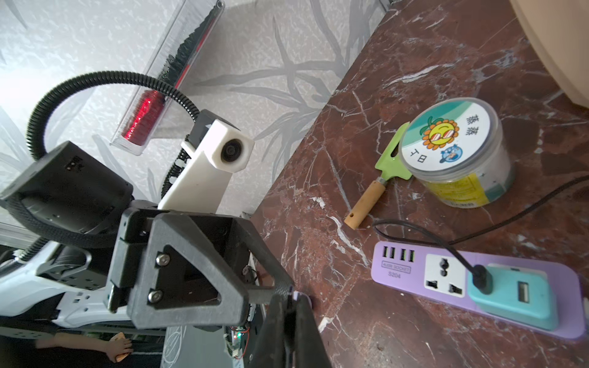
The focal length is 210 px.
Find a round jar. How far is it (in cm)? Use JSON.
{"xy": [452, 151], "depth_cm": 19.5}
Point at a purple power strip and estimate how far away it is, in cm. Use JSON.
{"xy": [395, 272], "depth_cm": 24.4}
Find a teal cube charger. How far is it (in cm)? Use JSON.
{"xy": [520, 299], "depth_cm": 13.6}
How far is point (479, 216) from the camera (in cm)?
22.9
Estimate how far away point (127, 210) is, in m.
0.144
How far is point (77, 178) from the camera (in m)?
0.157
